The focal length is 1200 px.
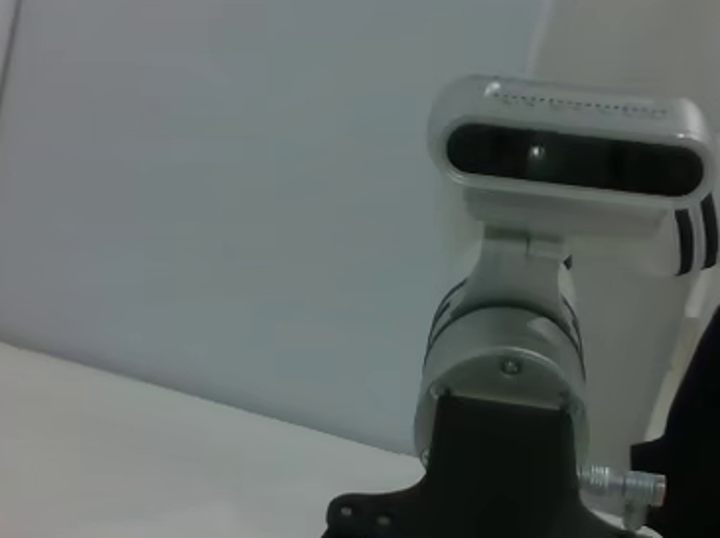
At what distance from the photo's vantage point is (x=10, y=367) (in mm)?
913

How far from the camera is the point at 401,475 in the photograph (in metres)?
0.88

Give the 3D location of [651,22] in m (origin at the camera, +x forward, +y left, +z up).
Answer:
(1.911, -0.460, 0.388)

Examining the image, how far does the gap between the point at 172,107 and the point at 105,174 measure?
76 mm

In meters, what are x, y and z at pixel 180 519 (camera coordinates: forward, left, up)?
(0.693, 0.104, -0.145)

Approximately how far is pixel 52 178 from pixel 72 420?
0.746ft

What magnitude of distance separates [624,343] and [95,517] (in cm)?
147.1

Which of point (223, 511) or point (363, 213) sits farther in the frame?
point (363, 213)

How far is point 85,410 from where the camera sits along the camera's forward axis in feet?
2.80

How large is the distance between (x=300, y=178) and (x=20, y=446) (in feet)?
1.01

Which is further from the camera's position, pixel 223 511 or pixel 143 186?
pixel 143 186

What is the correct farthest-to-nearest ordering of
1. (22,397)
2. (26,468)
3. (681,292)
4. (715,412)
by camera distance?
(681,292) > (715,412) > (22,397) > (26,468)

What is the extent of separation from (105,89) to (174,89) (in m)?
0.05

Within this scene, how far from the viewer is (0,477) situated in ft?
2.26

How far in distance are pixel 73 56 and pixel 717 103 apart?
1288 mm

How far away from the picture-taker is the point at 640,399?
202.8 centimetres

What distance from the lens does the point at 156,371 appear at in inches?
37.93

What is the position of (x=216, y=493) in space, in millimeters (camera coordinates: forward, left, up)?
(747, 90, -141)

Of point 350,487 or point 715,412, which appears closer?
point 350,487

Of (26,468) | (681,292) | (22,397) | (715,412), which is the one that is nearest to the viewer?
(26,468)

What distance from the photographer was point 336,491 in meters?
0.81

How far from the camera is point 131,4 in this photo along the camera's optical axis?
93.2 centimetres

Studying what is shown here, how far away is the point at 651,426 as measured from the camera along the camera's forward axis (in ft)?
6.67
